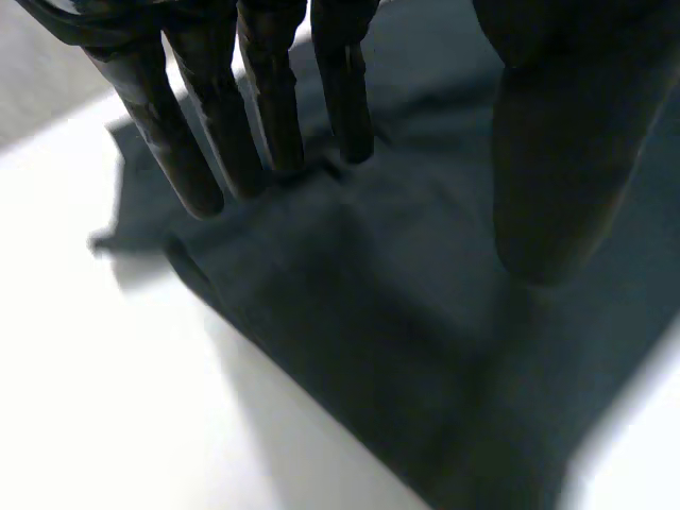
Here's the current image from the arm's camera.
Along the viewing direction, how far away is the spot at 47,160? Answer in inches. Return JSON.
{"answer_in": 22.3}
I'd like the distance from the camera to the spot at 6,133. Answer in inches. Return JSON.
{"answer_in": 24.3}
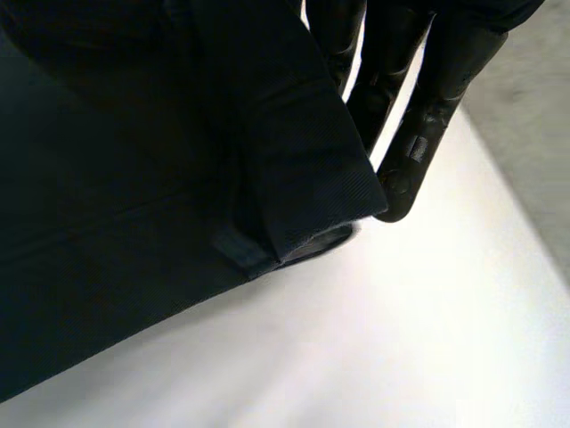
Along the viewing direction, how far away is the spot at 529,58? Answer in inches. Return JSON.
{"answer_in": 21.1}
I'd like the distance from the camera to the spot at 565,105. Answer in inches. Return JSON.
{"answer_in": 20.5}
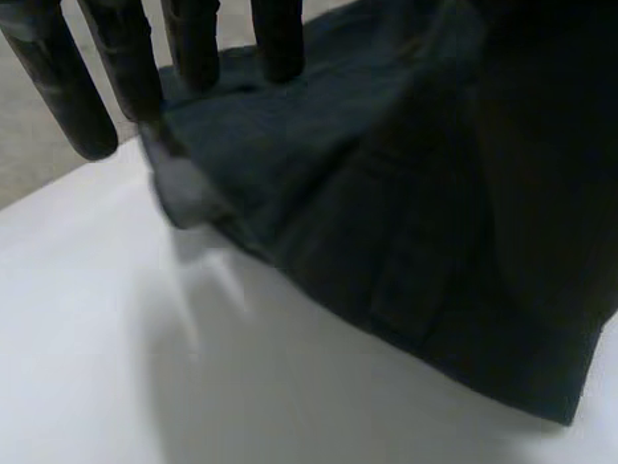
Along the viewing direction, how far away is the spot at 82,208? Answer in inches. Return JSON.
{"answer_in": 18.0}
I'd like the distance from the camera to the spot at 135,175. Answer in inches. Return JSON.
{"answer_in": 18.8}
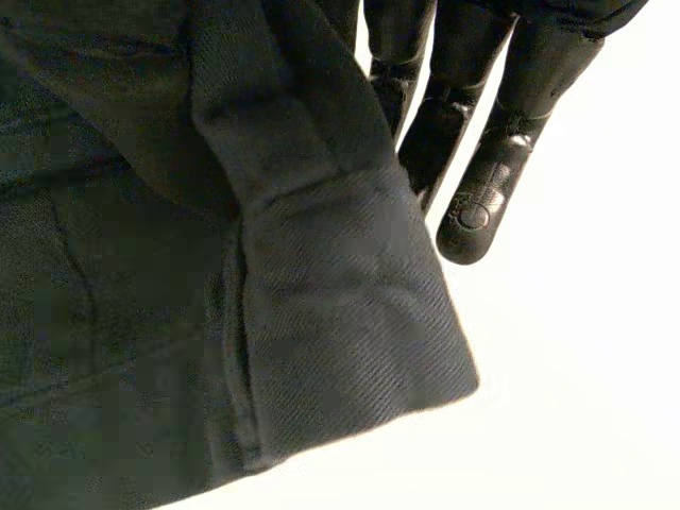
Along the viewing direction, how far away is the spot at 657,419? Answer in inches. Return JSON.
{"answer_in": 18.7}
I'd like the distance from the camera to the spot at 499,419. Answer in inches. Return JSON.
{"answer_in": 18.9}
